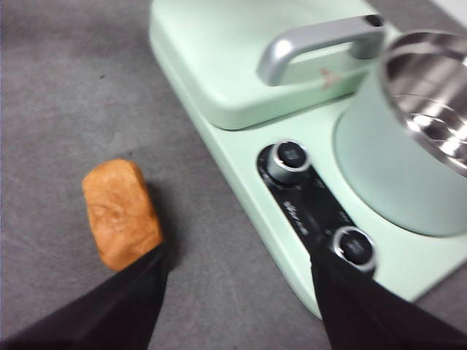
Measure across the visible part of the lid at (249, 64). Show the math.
Actual size ~ 19.2 cm
Edge pixels: (172, 64), (368, 64)
Apparent size = 368 - 172 = 196 px
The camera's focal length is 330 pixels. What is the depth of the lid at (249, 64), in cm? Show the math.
Depth = focal length * actual size / apparent size = 330 * 19.2 / 196 = 32.3 cm
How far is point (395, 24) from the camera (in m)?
0.558
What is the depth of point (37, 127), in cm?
32.4
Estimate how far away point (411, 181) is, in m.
0.239
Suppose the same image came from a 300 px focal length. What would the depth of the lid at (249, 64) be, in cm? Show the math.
Depth = focal length * actual size / apparent size = 300 * 19.2 / 196 = 29.4 cm
